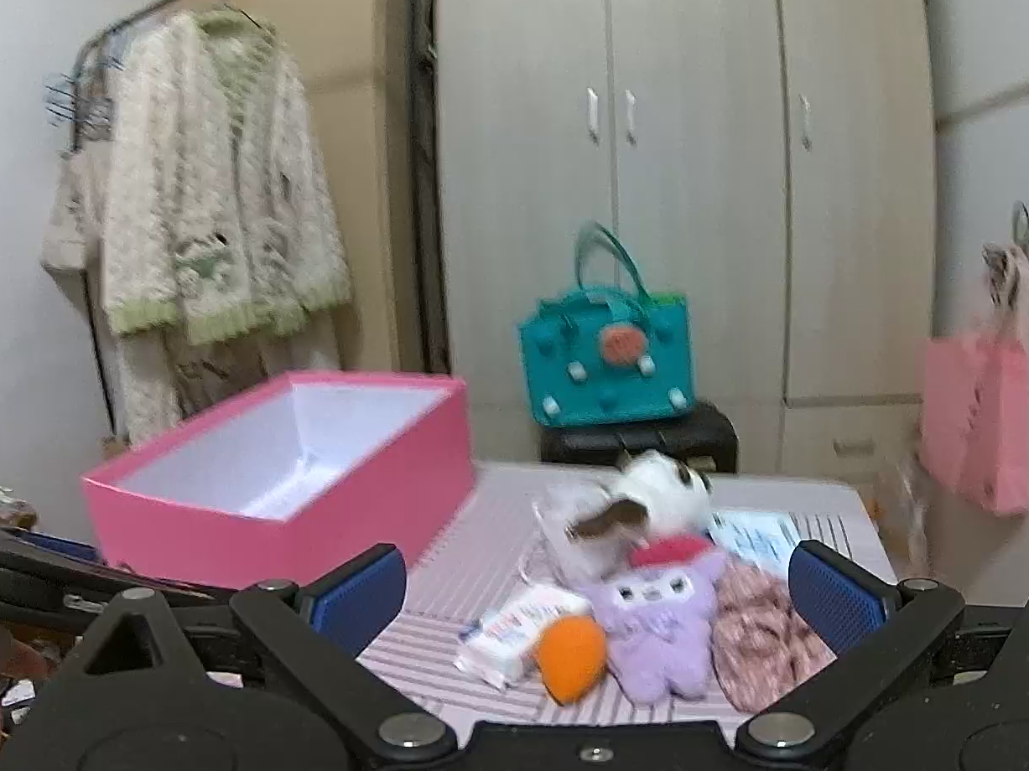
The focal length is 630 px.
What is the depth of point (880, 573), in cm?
41.9
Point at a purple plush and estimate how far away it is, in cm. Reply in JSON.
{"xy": [654, 613], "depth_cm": 34.1}
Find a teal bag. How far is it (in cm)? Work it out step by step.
Pixel: (603, 352)
Endpoints: (519, 330), (688, 316)
Size in pixels = sqrt((688 - 519)^2 + (330 - 316)^2) = 170 px
Actual size: about 28.8 cm
Distance = focal length * actual size / size in pixels = 630 * 28.8 / 170 = 106.7 cm
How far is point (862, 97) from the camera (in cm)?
107.4
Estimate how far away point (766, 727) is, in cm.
6.2
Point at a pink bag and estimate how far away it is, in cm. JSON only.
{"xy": [975, 375], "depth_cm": 92.3}
